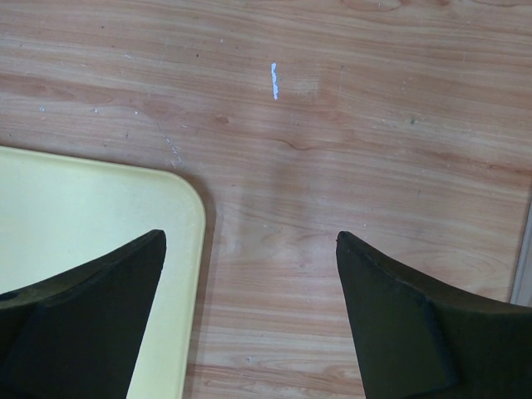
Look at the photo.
Question: What's the sideways correction so the jaws line up with the yellow tray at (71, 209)?
(A) right: 13.8 cm
(B) left: 13.8 cm
Answer: (B) left: 13.8 cm

Question: What is the remaining forward travel for the fingers to reach the yellow tray?
(A) 6.7 cm
(B) 10.7 cm
Answer: (A) 6.7 cm

